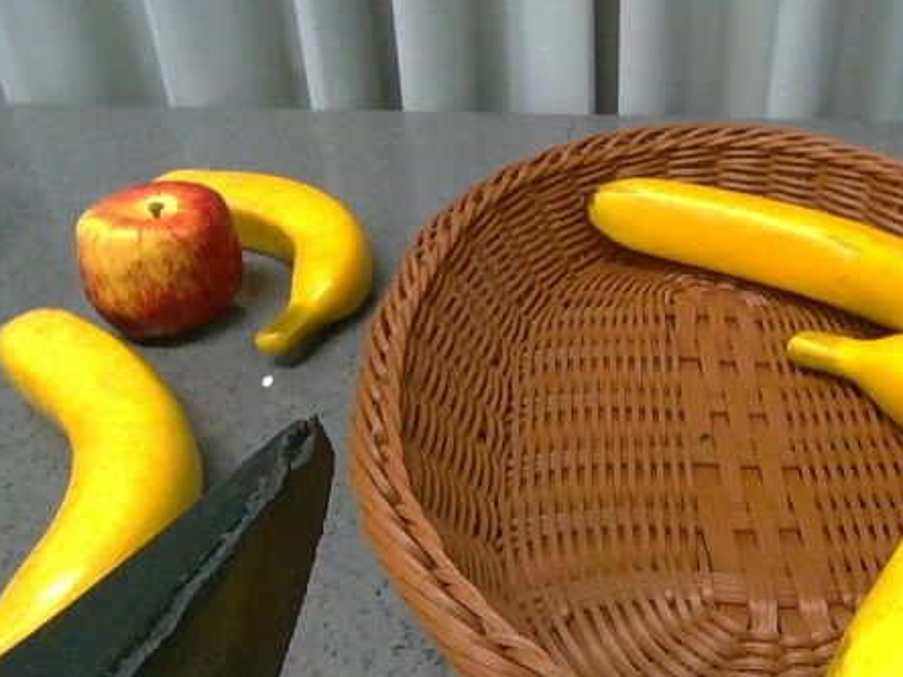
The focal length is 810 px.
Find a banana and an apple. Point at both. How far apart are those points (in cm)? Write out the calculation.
Banana: at (845, 263), depth ~ 35.5 cm
Apple: at (157, 247), depth ~ 36.1 cm
Offset in the image plane ~ 30.6 cm
Depth offset = 36.1 - 35.5 = 0.6 cm
Straight-line distance = sqrt(offset in the image plane**2 + depth offset**2) = sqrt(30.6**2 + 0.6**2) = 30.6 cm
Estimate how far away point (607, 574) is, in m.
0.260
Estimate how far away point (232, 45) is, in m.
0.661
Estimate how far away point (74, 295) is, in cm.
42.0
